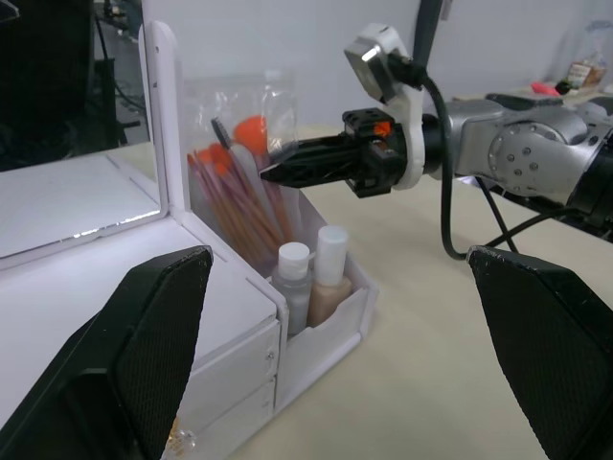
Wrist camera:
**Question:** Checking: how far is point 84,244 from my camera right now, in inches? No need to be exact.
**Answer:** From where the picture was taken, point 84,244 is about 10 in away.

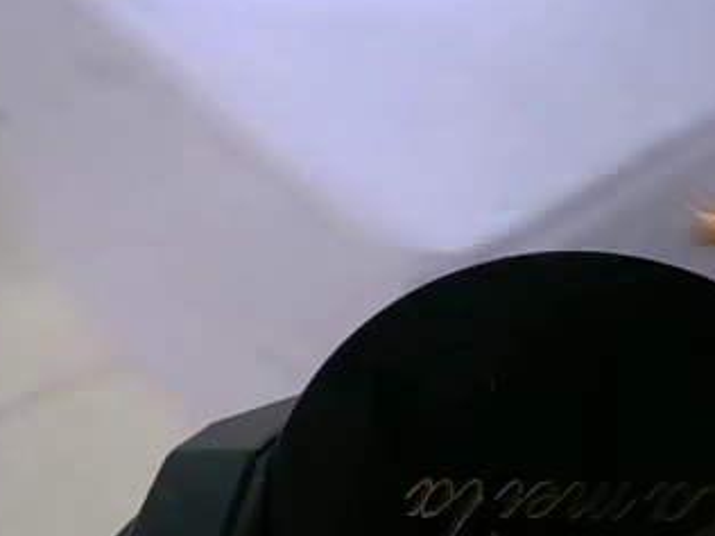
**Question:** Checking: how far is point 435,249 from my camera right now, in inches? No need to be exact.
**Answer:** From where the picture was taken, point 435,249 is about 5 in away.

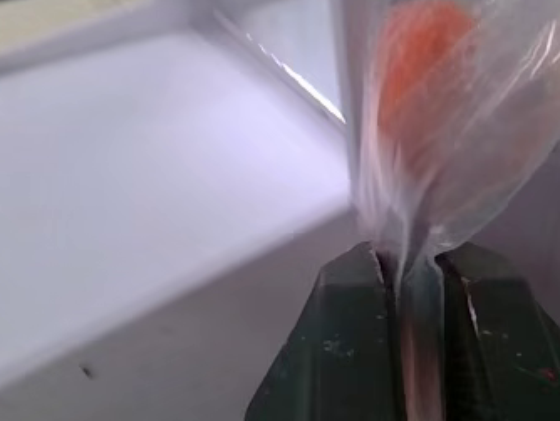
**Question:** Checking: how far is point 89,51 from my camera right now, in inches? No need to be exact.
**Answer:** From where the picture was taken, point 89,51 is about 10 in away.

